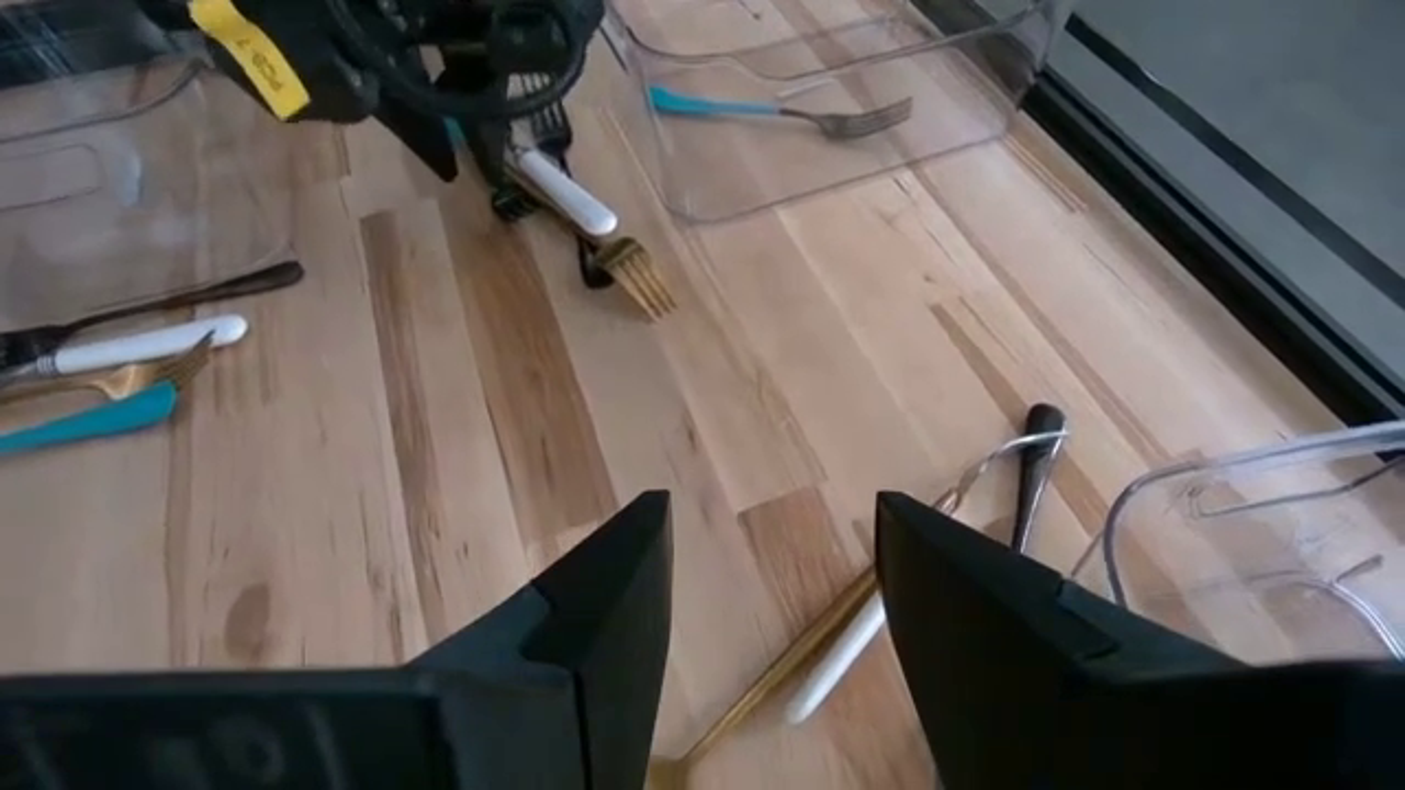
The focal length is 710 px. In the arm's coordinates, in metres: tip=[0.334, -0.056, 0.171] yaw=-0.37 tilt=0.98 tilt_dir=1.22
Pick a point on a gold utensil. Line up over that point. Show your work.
Gold utensil: pixel (822, 626)
Where the gripper would land: (765, 737)
Offset right in the image ~ 0.023 m
Offset up in the image ~ 0.039 m
Image right, in the arm's axes = (cos(yaw), sin(yaw)) = (cos(-0.37), sin(-0.37)) = (0.932, -0.362)
Image up, in the arm's axes = (-sin(yaw), cos(yaw)) = (0.362, 0.932)
Move = offset right * image right + offset up * image up = 0.023 * (0.932, -0.362) + 0.039 * (0.362, 0.932) = (0.036, 0.028) m
New position = tip + move = (0.334, -0.056) + (0.036, 0.028) = (0.370, -0.028) m
Distance to move = sqrt(0.036**2 + 0.028**2) = 0.046 m
Lined up before the move (within 0.02 m)? 0.046 >= 0.02, so no
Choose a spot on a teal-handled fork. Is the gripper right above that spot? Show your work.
Teal-handled fork: pixel (841, 123)
Where the gripper would land: (765, 737)
Offset right in the image ~ 0.053 m
Offset up in the image ~ 0.296 m
Image right, in the arm's axes = (cos(yaw), sin(yaw)) = (cos(-0.37), sin(-0.37)) = (0.932, -0.362)
Image up, in the arm's axes = (-sin(yaw), cos(yaw)) = (0.362, 0.932)
Move = offset right * image right + offset up * image up = 0.053 * (0.932, -0.362) + 0.296 * (0.362, 0.932) = (0.157, 0.257) m
New position = tip + move = (0.334, -0.056) + (0.157, 0.257) = (0.491, 0.201) m
Distance to move = sqrt(0.157**2 + 0.257**2) = 0.301 m
Lined up (within 0.02 m)? 0.301 >= 0.02, so no
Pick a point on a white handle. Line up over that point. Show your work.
White handle: pixel (159, 343)
Where the gripper would land: (765, 737)
Offset right in the image ~ -0.295 m
Offset up in the image ~ 0.176 m
Image right, in the arm's axes = (cos(yaw), sin(yaw)) = (cos(-0.37), sin(-0.37)) = (0.932, -0.362)
Image up, in the arm's axes = (-sin(yaw), cos(yaw)) = (0.362, 0.932)
Move = offset right * image right + offset up * image up = -0.295 * (0.932, -0.362) + 0.176 * (0.362, 0.932) = (-0.211, 0.271) m
New position = tip + move = (0.334, -0.056) + (-0.211, 0.271) = (0.123, 0.215) m
Distance to move = sqrt((-0.211)**2 + 0.271**2) = 0.343 m
Lined up before the move (within 0.02 m)? 0.343 >= 0.02, so no
